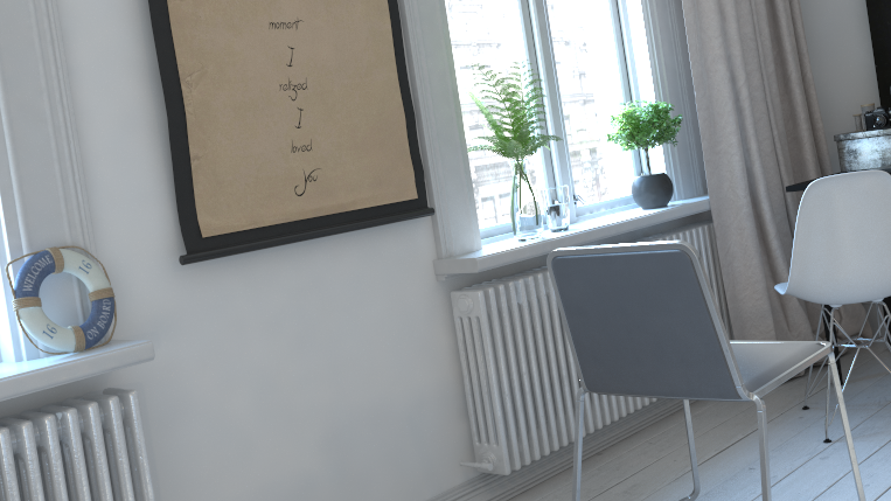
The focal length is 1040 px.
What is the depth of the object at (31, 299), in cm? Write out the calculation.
Edges: (12, 300), (114, 299)
Actual size ≈ 21.5 cm
Size in the image = √((114 - 12)² + (300 - 299)²) = 102 px
Depth = focal length · actual size / size in the image = 1040 · 21.5 / 102 = 219.2 cm
